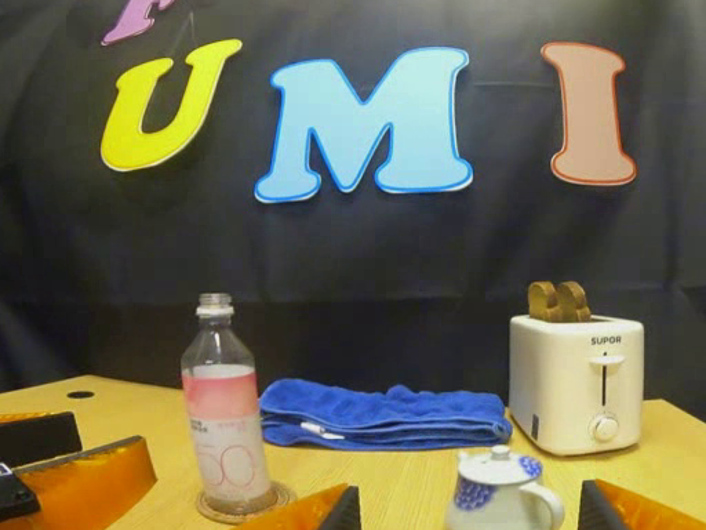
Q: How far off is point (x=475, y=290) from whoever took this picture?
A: Estimated at 0.649 metres.
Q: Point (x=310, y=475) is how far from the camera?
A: Maybe 0.394 metres.
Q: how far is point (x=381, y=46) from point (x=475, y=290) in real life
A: About 0.507 metres, straight-line.
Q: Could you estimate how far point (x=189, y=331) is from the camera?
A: Roughly 0.737 metres from the viewpoint.
